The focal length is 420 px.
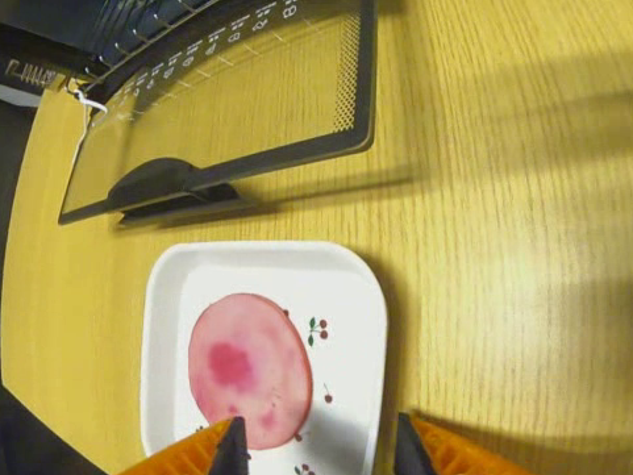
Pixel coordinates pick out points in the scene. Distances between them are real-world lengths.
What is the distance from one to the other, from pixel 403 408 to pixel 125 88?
0.888 ft

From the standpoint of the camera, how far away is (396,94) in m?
0.167

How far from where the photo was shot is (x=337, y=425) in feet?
0.511

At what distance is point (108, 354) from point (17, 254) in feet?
1.073

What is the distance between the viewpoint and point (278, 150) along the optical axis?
5.68 inches

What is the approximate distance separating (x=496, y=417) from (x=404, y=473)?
38 mm

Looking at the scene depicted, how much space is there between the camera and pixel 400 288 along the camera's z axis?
153 millimetres

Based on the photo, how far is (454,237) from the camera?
14.4 centimetres

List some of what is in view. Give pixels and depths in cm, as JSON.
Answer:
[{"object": "wooden table", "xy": [591, 163], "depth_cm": 11.8}, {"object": "pink meat slice", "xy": [249, 369], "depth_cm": 18.0}, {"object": "white plate", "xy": [348, 295], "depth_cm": 16.5}]

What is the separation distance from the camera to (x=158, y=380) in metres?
0.212

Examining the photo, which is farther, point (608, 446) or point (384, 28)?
point (384, 28)

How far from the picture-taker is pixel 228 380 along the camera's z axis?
0.187 m

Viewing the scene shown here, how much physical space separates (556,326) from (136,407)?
0.254 meters

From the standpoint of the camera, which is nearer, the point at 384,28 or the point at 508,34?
the point at 508,34

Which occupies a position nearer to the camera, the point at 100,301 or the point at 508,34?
the point at 508,34

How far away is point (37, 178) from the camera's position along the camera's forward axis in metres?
0.461

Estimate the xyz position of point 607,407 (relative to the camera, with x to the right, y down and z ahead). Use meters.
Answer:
(0.093, 0.062, 0.100)

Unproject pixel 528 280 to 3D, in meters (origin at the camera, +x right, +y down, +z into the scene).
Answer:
(0.069, 0.016, 0.126)
